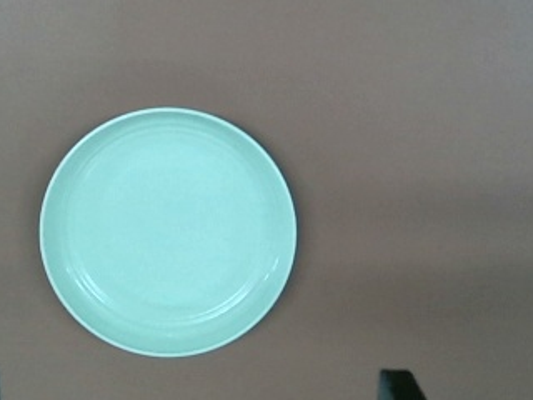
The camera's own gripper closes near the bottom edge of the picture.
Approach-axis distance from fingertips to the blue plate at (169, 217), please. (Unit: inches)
around 13.9 inches
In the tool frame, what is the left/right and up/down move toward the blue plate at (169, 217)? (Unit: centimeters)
4.1 centimeters left, then 3.6 centimeters down
